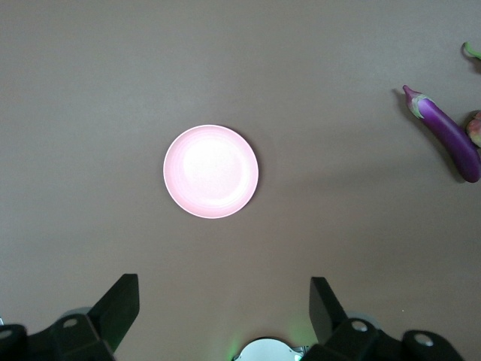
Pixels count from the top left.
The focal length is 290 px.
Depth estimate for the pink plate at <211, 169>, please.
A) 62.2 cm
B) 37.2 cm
A
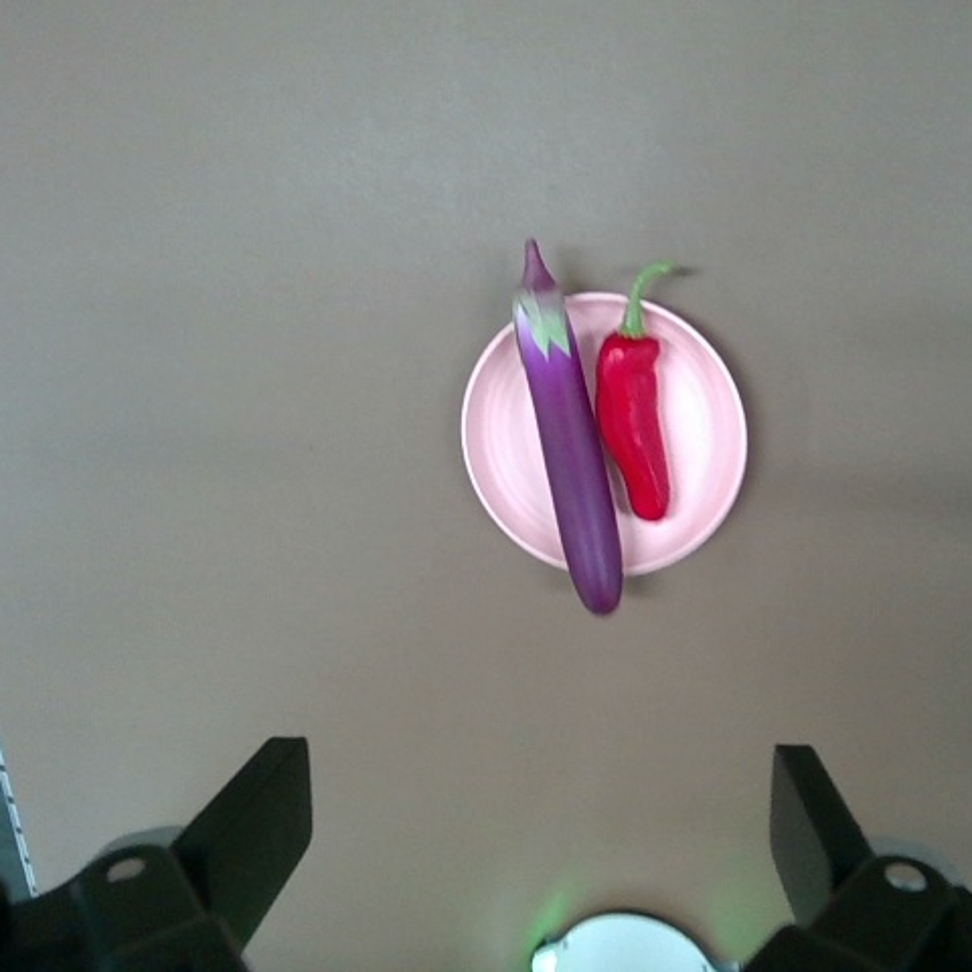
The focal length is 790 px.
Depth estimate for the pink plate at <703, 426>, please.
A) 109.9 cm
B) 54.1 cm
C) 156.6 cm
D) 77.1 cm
B
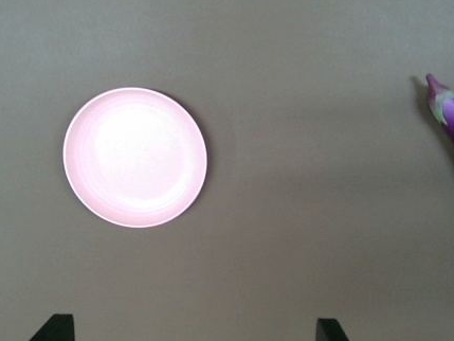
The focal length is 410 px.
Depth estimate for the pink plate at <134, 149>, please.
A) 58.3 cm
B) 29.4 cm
A
